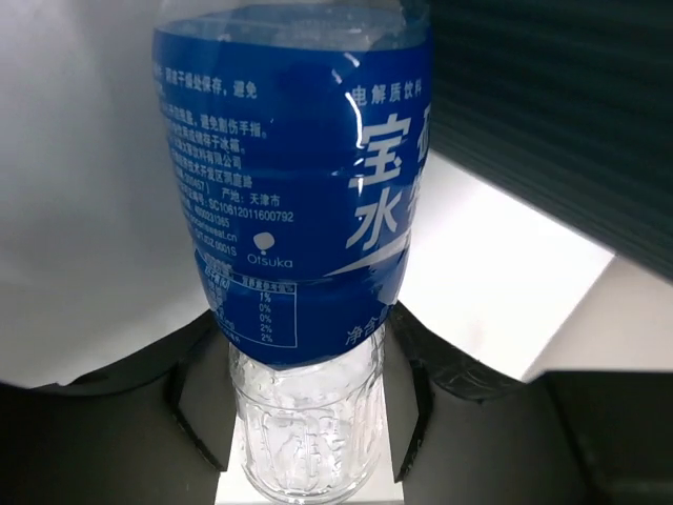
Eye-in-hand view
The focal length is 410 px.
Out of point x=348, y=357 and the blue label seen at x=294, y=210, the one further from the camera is point x=348, y=357.
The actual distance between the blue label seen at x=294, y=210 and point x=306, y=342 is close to 3 cm.
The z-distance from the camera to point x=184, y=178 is 8 cm.
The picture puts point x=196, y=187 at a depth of 8 cm.
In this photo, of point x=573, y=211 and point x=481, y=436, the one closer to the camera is point x=481, y=436.
